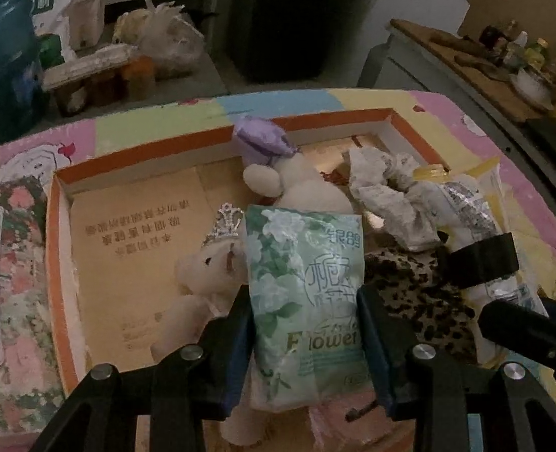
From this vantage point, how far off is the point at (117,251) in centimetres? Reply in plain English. As far as I can tell, the point at (117,251) is 17.8 cm from the camera.
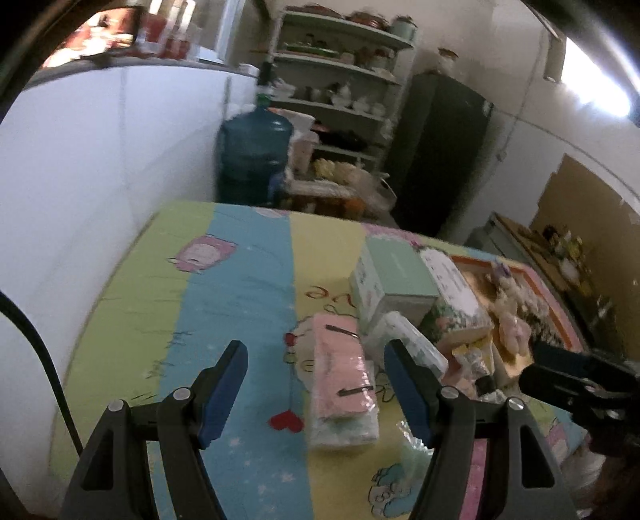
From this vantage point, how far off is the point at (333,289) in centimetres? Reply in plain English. As far as I can tell, the point at (333,289) is 29.7 cm from the camera.
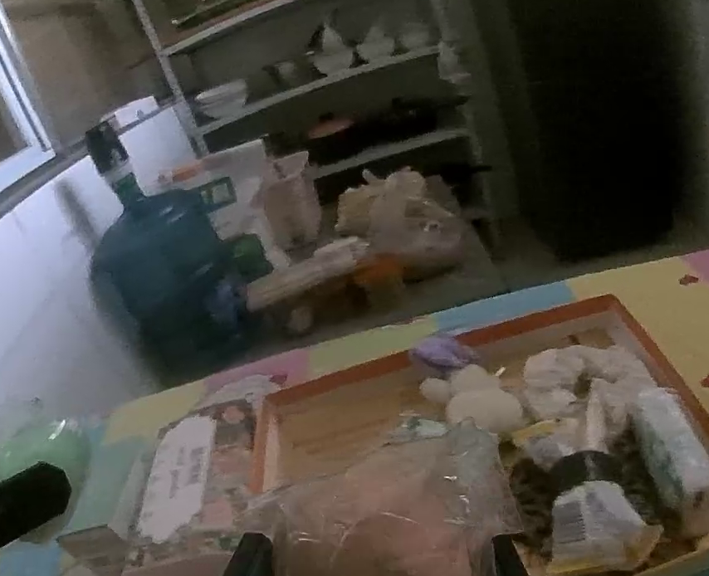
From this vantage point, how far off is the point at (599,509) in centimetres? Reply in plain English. As far as I can tell, the point at (599,509) is 20.3 cm from the camera.
